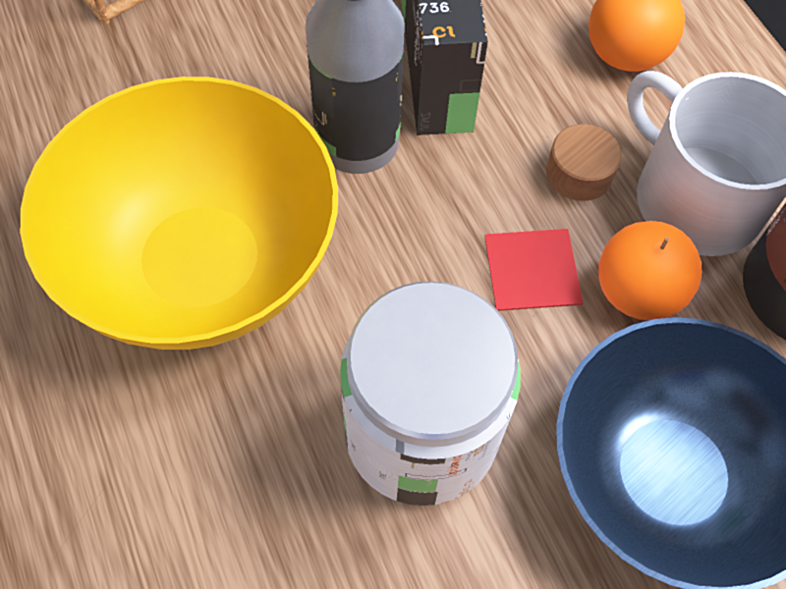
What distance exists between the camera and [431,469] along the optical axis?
1.494ft

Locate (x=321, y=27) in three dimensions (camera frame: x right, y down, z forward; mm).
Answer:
(-40, -150, 523)

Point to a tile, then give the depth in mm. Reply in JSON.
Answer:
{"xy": [533, 269], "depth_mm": 591}

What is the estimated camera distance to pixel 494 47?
2.221 feet

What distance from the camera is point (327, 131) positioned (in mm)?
592

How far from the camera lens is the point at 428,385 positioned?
435 millimetres

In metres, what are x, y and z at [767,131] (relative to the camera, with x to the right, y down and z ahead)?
(0.238, -0.104, 0.591)

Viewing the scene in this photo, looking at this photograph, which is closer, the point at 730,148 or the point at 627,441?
the point at 627,441

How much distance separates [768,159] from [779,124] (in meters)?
0.030

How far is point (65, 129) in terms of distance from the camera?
0.552m

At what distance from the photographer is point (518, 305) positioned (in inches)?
22.79

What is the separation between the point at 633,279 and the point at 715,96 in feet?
0.461

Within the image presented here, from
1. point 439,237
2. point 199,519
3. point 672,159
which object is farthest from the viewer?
point 439,237

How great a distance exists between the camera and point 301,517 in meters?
0.518

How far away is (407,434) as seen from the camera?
42.6cm

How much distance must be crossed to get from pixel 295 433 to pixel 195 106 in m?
0.214

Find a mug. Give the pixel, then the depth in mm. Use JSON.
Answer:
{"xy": [723, 143], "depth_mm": 625}

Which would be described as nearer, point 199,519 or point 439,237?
point 199,519

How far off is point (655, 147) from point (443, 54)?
5.69 inches
